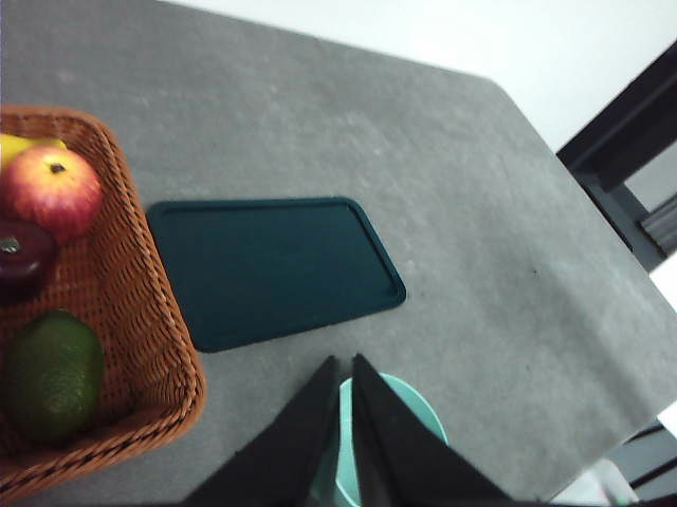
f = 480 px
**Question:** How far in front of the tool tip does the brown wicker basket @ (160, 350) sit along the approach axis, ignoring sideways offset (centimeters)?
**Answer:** Roughly 19.3 centimeters.

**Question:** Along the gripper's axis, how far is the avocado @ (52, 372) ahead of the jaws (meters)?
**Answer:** 0.144 meters forward.

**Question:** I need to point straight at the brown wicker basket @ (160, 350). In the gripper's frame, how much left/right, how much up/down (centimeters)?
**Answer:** Move the gripper 13.4 centimeters left and 11.4 centimeters down.

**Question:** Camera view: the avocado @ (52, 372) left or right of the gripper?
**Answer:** Going by the photo, left.

